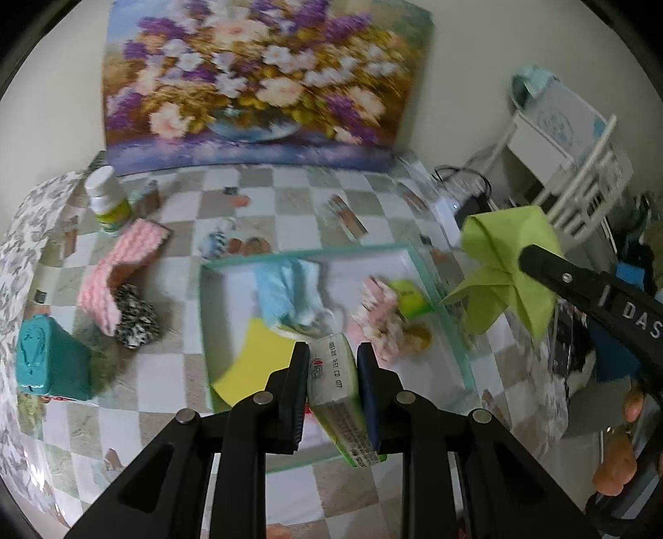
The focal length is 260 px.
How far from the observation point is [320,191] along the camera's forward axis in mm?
419

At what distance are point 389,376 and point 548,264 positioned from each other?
110 mm

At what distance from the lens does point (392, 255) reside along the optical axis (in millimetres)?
375

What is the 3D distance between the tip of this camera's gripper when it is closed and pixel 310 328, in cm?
15.0

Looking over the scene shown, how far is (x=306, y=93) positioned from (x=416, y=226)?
0.313 m

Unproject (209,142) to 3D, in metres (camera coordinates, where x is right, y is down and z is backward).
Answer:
(-0.220, -0.259, -0.372)

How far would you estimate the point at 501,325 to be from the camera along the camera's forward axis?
0.371 m

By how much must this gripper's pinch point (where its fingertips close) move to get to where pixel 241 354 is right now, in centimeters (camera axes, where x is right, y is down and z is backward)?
(-8.6, 3.2, -9.9)

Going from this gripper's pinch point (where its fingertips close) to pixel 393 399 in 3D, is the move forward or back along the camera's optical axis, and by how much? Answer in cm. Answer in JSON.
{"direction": "back", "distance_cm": 4.9}

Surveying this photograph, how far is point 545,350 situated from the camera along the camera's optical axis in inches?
14.72

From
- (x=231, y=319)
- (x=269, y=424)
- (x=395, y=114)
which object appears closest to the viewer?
(x=269, y=424)

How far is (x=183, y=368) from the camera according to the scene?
9.22 inches

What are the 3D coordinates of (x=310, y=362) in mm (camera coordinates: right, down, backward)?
(-9, 37, -117)

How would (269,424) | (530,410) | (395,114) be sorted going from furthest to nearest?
(395,114) → (530,410) → (269,424)

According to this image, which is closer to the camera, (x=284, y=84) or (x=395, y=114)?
(x=284, y=84)

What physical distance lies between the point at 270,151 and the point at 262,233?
0.630ft

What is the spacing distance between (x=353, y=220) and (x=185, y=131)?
0.350 metres

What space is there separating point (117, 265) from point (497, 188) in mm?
1007

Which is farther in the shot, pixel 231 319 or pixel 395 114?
pixel 395 114

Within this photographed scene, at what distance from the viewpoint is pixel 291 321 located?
0.264 metres

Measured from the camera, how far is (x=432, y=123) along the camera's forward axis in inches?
19.64

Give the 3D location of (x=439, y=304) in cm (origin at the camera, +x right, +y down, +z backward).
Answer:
(14.8, 2.7, -32.5)

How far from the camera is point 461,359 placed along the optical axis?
29.1 centimetres

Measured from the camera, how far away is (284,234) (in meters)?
0.356

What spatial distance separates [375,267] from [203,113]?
0.397m

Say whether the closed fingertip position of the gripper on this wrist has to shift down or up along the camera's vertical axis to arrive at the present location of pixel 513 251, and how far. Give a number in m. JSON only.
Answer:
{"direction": "up", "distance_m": 0.055}

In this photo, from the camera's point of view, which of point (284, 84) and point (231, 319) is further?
point (284, 84)
